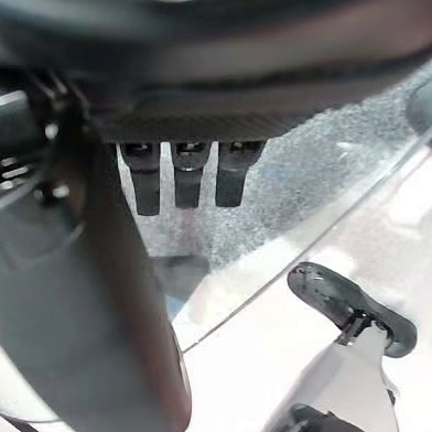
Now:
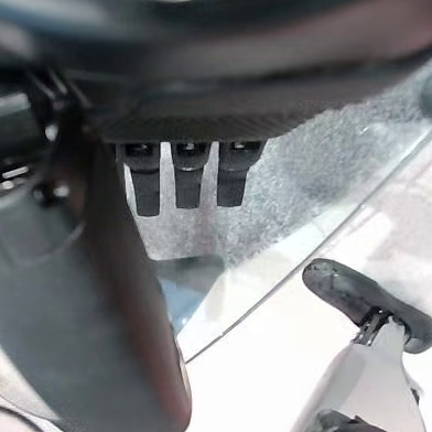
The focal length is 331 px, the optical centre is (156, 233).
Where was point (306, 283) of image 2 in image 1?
[291, 286]
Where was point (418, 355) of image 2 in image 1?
[398, 359]
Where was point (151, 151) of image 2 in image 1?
on the gripper
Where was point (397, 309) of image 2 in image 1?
[378, 312]
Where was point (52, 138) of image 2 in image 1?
on the gripper
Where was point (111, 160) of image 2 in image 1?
on the gripper
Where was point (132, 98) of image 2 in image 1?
on the gripper
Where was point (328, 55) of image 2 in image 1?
on the gripper
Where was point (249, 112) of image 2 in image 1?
on the gripper
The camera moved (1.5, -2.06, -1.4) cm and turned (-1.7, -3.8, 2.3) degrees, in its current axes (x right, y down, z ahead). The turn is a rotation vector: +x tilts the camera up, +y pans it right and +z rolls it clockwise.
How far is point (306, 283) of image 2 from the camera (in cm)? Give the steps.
Same point in image 1: (291, 286)
Lens distortion: small
Without the rotation = (291, 286) rotated by (1.7, 3.8, -2.3) degrees = (319, 271)
Shift in x = 319 − 306 = 13 px
Pixels from centre = 319 − 156 = 163 px
Depth = (focal length × move right − pixels from centre × move ahead) / shift = (331 × 1.5 − 163 × (-1.4)) / 13 = (496.5 − (-228.2)) / 13 = 724.7 / 13 = 55.7 cm
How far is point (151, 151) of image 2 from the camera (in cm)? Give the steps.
Same point in image 1: it moves with the camera, so can't triangulate
Estimated depth ≈ 12.0 cm
